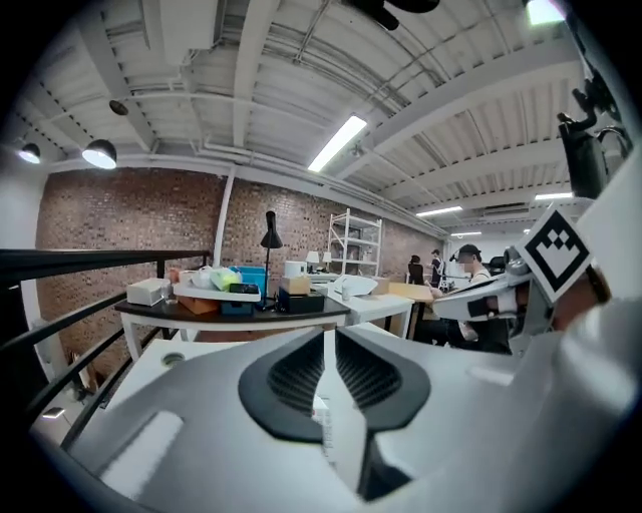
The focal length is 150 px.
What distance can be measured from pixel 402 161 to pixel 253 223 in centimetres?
295.3

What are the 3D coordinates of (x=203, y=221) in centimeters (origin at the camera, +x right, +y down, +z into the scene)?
(-204.2, -53.2, 213.6)

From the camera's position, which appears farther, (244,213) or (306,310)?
(244,213)

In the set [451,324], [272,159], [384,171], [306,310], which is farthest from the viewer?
[384,171]

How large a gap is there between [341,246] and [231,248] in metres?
2.193

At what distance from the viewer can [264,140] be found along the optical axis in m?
2.135

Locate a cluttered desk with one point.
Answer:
(230, 291)

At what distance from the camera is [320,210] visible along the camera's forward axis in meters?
3.133

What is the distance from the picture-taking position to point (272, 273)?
2672mm

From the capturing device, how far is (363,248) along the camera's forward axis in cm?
354.6

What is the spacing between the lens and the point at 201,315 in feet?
1.679

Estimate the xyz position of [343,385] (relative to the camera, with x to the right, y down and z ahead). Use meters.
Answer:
(0.043, 0.295, 0.274)

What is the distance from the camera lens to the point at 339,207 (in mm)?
3347

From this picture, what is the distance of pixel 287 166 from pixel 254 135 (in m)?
0.776

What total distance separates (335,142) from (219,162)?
2.019 m

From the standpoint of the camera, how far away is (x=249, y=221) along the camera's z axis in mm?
2489

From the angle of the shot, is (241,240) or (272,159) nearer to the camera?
(272,159)

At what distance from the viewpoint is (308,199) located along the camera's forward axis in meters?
3.002
